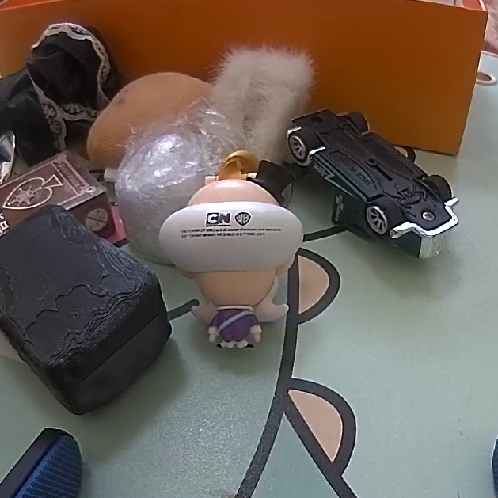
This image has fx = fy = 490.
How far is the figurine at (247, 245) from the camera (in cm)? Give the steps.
Physical size ≈ 3.0 cm
Edge pixels: (197, 284), (291, 212)
Size in pixels = √((291 − 197)² + (284 − 212)²) = 118 px
Distance from the camera = focal length × physical size ÷ size in pixels = 490 × 3.0 ÷ 118 = 12.5 cm
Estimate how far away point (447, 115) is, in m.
0.18
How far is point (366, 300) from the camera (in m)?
0.15
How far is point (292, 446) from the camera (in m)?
0.12
